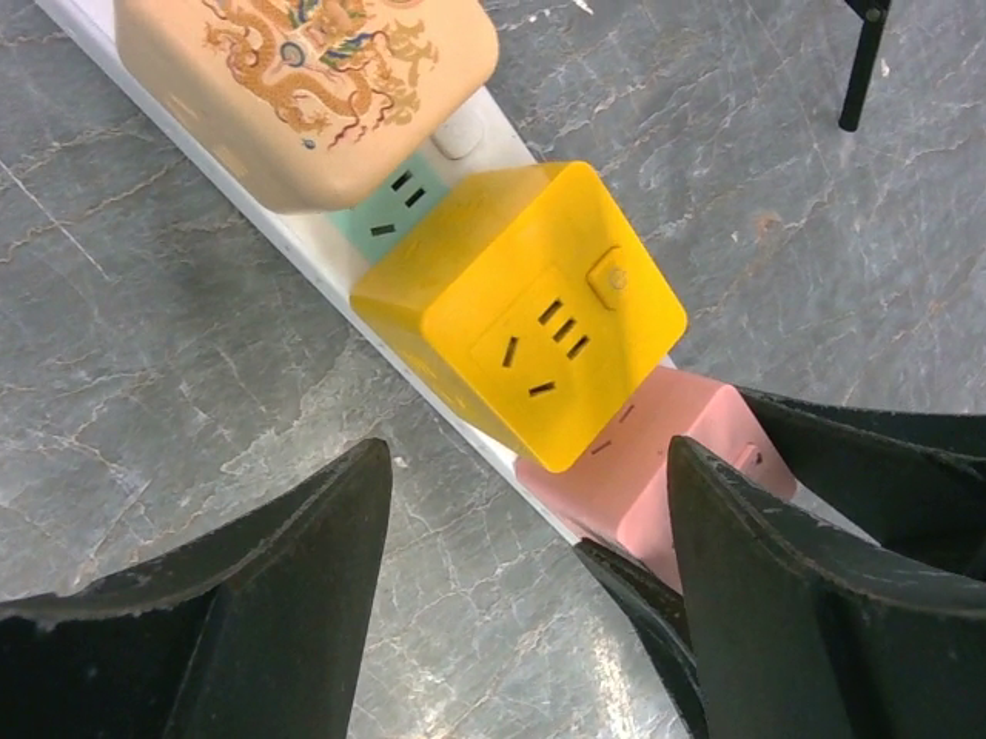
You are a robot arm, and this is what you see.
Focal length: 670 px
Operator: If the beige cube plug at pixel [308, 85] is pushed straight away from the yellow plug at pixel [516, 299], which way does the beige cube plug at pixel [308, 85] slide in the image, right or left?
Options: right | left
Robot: left
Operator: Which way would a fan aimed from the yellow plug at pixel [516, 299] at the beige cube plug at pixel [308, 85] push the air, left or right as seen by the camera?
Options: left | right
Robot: left
